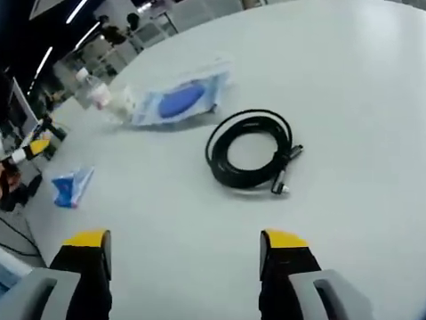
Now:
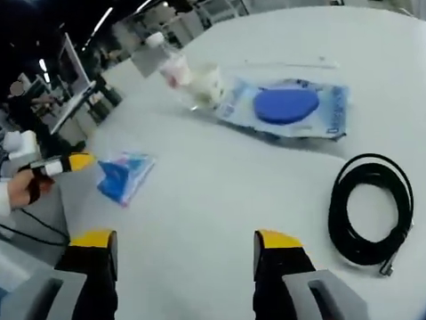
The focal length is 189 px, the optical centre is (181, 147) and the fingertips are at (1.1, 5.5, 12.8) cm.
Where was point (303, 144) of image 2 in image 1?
[191, 123]
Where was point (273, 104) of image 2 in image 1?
[170, 103]
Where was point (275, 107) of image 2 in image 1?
[172, 105]
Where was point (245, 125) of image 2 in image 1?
[150, 123]
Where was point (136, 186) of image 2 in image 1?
[82, 190]
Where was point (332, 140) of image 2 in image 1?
[209, 113]
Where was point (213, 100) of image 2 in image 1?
[128, 112]
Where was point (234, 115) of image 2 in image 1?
[145, 120]
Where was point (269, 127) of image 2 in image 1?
[167, 119]
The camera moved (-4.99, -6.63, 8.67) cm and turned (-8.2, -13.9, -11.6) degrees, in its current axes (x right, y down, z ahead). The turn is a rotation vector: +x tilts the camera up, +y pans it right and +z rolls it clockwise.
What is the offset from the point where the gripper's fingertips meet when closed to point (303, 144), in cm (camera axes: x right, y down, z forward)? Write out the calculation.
Match in image 1: (191, 123)
Lens distortion: too large to triangulate
Depth by eye ≈ 20.3 cm
Right of the camera ≈ 15.5 cm
Down from the camera ≈ -0.4 cm
Offset = (right, down, depth) − fingertips = (15.5, -0.4, 20.3) − (1.1, 5.5, 12.8) = (14.4, -5.9, 7.5) cm
If I closed now, would that point be between the fingertips? no
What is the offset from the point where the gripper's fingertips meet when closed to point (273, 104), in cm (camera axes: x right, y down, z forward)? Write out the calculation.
Match in image 1: (170, 103)
Lens distortion: too large to triangulate
Depth by eye ≈ 25.5 cm
Right of the camera ≈ 13.9 cm
Down from the camera ≈ -6.5 cm
Offset = (right, down, depth) − fingertips = (13.9, -6.5, 25.5) − (1.1, 5.5, 12.8) = (12.8, -12.0, 12.7) cm
If I closed now, would that point be between the fingertips? no
